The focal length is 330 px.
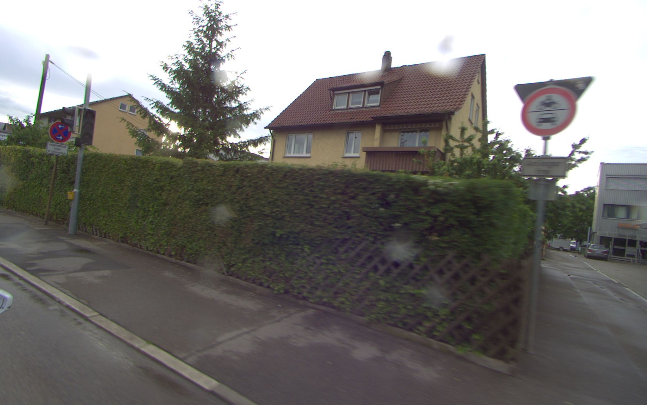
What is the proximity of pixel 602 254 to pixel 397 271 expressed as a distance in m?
42.5

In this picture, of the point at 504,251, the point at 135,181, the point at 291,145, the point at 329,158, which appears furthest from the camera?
the point at 291,145

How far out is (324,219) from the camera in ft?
15.4

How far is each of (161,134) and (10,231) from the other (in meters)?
4.88

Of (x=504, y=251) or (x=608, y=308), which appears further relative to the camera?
(x=608, y=308)

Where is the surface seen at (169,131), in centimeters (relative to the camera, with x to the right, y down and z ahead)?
(-549, -271, 1173)

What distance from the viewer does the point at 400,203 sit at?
4122 mm

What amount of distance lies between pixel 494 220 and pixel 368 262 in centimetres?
158

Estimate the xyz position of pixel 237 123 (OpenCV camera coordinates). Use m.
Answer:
(-2.98, -2.89, 11.33)

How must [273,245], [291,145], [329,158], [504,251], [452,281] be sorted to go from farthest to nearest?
[291,145] → [329,158] → [273,245] → [504,251] → [452,281]

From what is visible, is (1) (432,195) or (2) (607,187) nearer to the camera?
(1) (432,195)

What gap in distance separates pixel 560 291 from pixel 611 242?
39277 millimetres

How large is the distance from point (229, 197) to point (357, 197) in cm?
246

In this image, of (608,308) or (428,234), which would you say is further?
(608,308)

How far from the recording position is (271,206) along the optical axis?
17.2ft

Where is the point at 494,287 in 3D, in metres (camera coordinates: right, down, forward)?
(2.10, 0.90, 4.10)

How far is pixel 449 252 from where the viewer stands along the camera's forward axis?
12.8ft

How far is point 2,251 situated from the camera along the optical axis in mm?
6231

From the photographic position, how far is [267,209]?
207 inches

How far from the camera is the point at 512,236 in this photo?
4.83 metres

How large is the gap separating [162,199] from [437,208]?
5.60m

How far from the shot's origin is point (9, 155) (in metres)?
11.6

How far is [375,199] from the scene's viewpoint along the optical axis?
4280 millimetres
